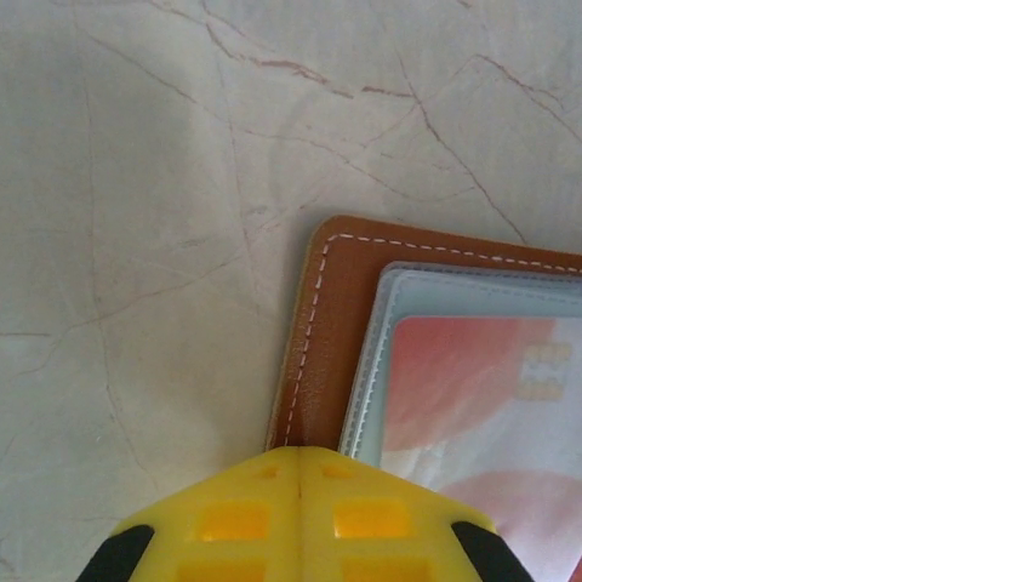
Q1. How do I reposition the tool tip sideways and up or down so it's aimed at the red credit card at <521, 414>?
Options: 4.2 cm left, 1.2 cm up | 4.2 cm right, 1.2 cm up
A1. 4.2 cm right, 1.2 cm up

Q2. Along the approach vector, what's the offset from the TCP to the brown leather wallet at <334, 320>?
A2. 0.5 cm

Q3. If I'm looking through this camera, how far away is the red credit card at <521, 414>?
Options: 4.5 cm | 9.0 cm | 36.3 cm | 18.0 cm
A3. 9.0 cm

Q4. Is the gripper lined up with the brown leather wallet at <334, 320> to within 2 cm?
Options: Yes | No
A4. No

